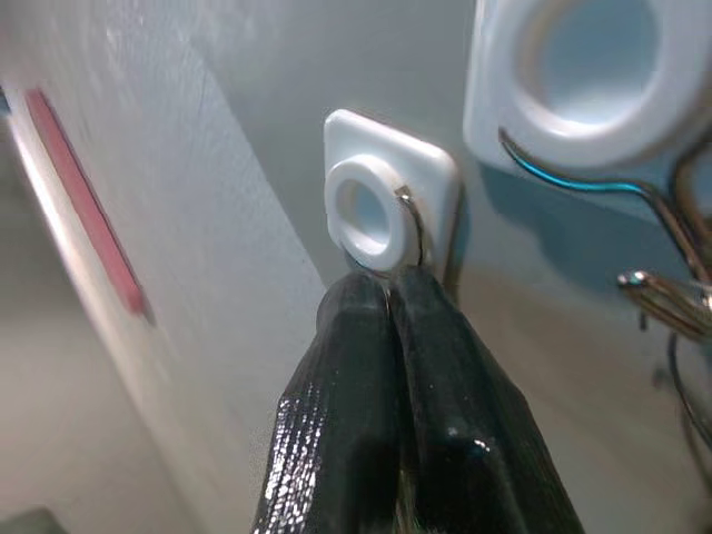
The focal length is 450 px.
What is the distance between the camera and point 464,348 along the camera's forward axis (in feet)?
0.227

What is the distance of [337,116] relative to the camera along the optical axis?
10.7cm

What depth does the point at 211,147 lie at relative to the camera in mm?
188

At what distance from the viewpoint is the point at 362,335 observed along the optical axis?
7.1 cm

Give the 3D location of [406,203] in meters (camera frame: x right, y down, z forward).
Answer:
(0.011, -0.012, 0.098)

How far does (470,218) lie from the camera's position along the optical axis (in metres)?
0.090

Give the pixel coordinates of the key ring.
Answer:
(418,233)

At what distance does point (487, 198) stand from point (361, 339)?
36 millimetres

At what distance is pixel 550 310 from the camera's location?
0.271ft

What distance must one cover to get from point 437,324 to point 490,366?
0.011 meters

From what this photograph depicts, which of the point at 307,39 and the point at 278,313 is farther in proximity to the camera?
the point at 278,313

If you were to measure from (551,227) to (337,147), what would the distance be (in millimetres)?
56

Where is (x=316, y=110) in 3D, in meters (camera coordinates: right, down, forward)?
(-0.010, -0.039, 0.117)

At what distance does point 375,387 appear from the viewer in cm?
6.2

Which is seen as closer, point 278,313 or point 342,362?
point 342,362

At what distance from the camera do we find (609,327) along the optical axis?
0.243 feet

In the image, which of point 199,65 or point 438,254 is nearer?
point 438,254

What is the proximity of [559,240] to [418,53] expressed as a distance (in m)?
0.042
